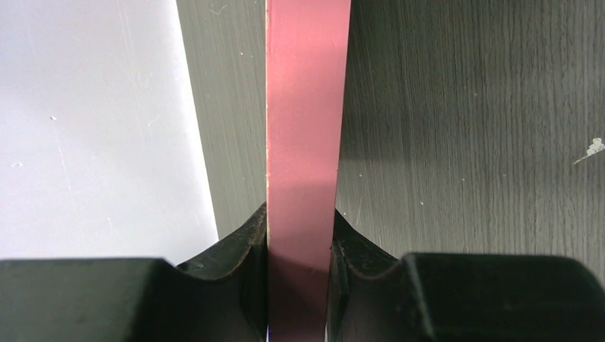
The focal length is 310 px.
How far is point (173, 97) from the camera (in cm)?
62.8
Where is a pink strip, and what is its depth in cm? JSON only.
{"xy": [307, 23], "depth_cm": 7.6}
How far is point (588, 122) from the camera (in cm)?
18.6
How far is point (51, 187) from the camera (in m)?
0.514
